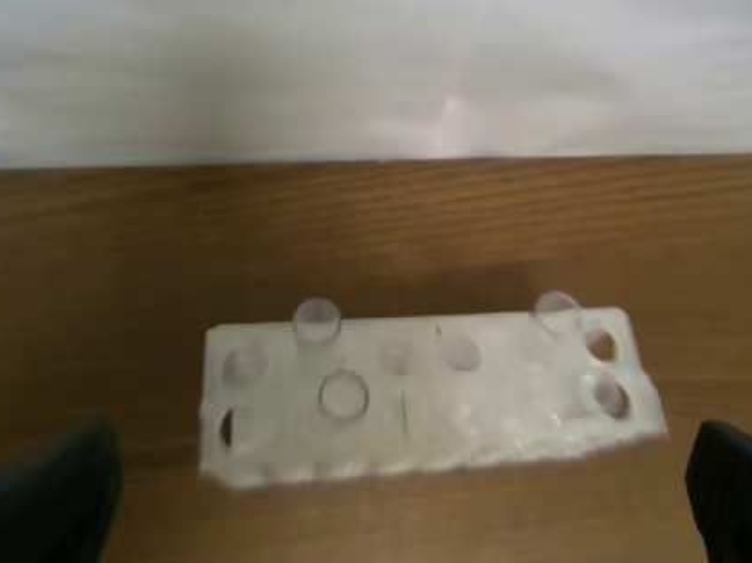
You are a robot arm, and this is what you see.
Query: if the hand moves 20 cm straight ahead, does it still fall short of the white perforated plastic rack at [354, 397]
Return a boolean.
Result: false
Query: Looking at the image, how far left or right of the fingertips is the white perforated plastic rack?
Result: left 2.2 cm
